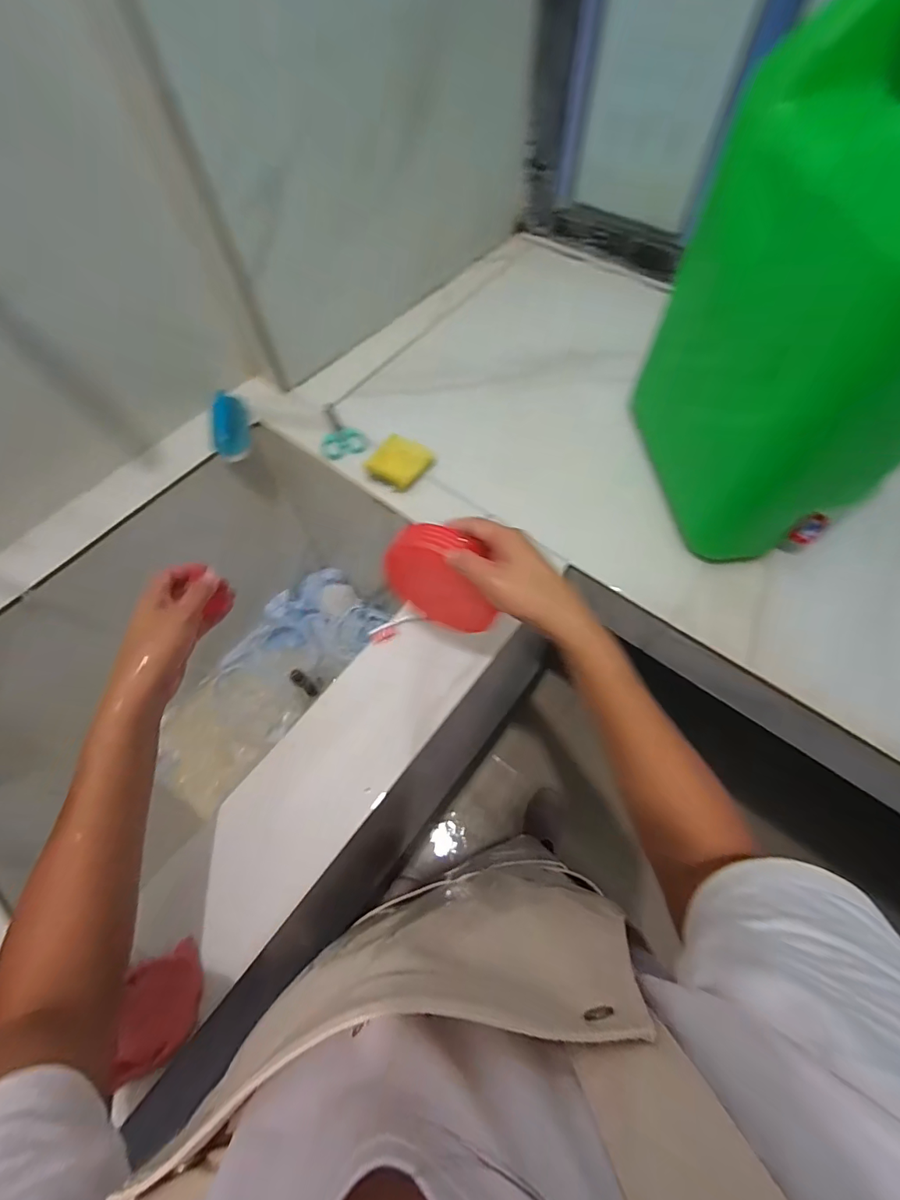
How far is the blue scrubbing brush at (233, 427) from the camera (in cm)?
70.6
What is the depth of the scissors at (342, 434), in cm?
72.5
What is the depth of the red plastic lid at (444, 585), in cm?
44.1
